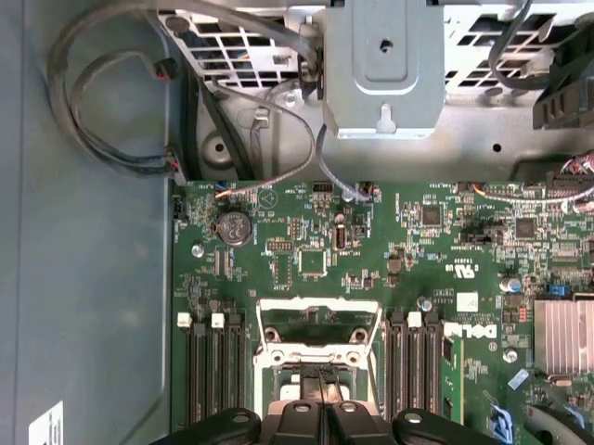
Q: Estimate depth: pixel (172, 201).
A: 0.228 metres
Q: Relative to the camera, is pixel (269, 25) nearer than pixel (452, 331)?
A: Yes
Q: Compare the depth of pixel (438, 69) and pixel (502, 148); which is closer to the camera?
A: Pixel (438, 69)
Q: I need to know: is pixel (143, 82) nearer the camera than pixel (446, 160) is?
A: Yes
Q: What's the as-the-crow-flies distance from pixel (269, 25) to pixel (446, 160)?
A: 0.153 metres
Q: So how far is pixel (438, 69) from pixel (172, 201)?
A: 0.164 metres
